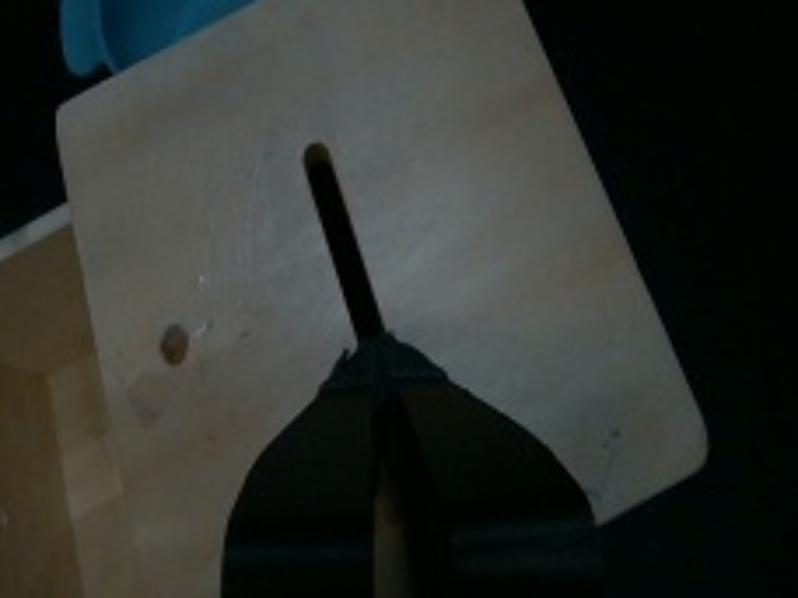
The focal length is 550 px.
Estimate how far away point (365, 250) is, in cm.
15.7
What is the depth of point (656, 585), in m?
0.222
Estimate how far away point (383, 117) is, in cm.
16.4
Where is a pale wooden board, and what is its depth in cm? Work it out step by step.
Pixel: (491, 239)
Opposite edges: (113, 412), (604, 199)
Size in pixels = sqrt((604 - 113)^2 + (412 - 199)^2) = 535 px
True size: about 14.5 cm
Distance = focal length * true size / size in pixels = 550 * 14.5 / 535 = 14.9 cm
